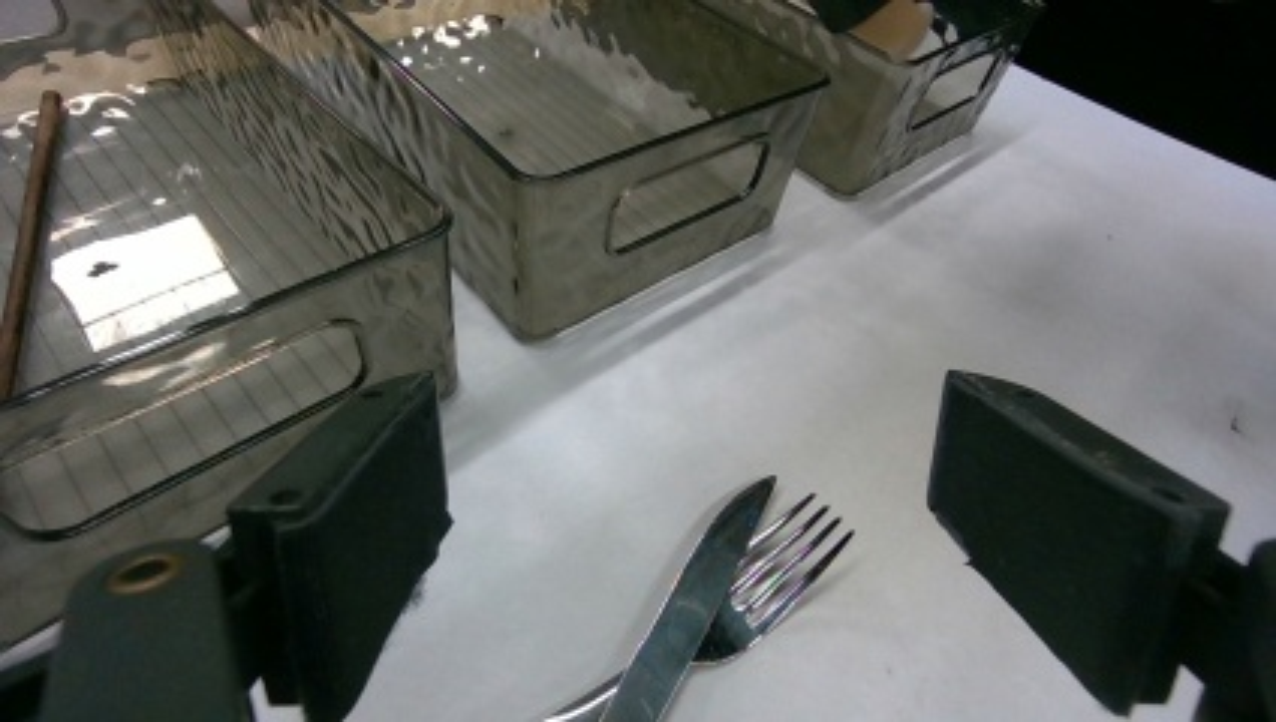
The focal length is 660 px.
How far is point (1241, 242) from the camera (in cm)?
37.5
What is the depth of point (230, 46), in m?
0.247
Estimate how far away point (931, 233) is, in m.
0.340
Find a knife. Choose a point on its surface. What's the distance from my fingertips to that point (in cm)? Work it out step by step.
Where the fingertips would meet: pixel (693, 404), depth: about 11.4 cm
Knife: pixel (672, 642), depth: about 18.4 cm
Forward = object depth - fingertip depth = 18.4 - 11.4 = 7.0 cm
Right of the fingertips: about 0.0 cm
Down from the fingertips: about 7.2 cm
Straight-line distance = sqrt(forward^2 + right^2 + down^2) = sqrt(7.0^2 + 0.0^2 + 7.2^2) = 10.0 cm
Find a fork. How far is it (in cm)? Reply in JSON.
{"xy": [768, 588], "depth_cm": 20.3}
